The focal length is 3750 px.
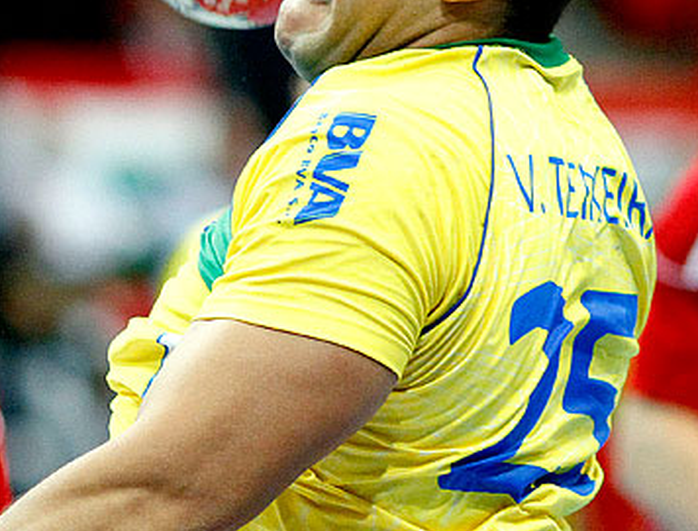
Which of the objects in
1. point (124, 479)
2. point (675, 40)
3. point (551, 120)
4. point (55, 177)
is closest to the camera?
point (124, 479)

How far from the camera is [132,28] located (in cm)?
2848

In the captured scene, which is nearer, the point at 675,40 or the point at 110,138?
the point at 110,138

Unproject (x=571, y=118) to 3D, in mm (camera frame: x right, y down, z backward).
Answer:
(264, -175, -4463)

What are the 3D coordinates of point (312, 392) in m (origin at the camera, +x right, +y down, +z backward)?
(-0.04, 0.13, -3.68)

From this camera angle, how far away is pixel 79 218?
66.1ft

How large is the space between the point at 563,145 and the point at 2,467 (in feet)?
6.18

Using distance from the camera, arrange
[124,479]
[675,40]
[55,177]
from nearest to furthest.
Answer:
[124,479], [55,177], [675,40]

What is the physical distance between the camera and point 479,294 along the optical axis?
4.00 meters

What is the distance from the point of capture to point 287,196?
3853 mm

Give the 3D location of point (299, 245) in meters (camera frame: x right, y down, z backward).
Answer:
(-0.05, -0.02, -3.76)

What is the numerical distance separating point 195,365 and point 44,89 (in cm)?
1729

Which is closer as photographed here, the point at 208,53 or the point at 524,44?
the point at 524,44

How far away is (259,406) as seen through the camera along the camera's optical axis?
3.64 metres

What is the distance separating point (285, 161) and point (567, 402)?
0.63 meters

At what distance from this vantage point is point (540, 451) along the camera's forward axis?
4304 millimetres

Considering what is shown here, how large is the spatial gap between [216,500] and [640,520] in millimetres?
14218

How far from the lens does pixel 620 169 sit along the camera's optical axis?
15.0 ft

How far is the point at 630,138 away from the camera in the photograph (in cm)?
2076

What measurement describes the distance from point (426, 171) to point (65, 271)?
52.2ft

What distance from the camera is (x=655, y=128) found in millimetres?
21015

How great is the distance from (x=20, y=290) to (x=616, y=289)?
49.4 ft
